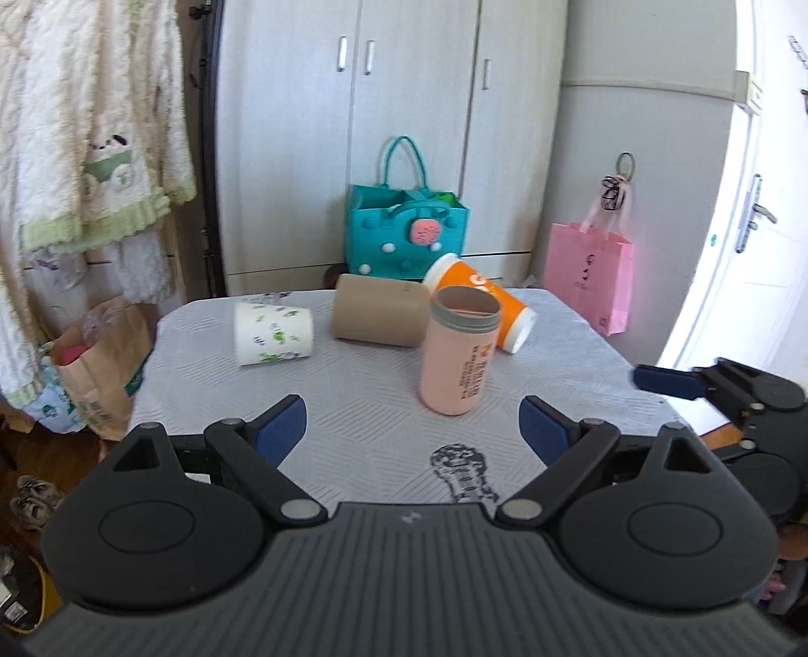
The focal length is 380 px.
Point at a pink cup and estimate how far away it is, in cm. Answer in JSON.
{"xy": [464, 316], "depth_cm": 29.5}
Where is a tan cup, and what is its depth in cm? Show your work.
Location: (385, 311)
Opposite edges: (377, 342), (385, 278)
Size in pixels = √((385 − 377)² + (342 − 278)²) = 64 px
Actual size ≈ 7.3 cm
Depth = focal length × actual size / size in pixels = 380 × 7.3 / 64 = 43.3 cm
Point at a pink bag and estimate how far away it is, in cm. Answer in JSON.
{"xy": [590, 261], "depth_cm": 99.5}
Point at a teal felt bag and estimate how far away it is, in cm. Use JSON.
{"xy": [397, 231], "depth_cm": 88.6}
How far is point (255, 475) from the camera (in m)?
0.068
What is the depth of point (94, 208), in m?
0.475
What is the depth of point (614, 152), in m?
0.929
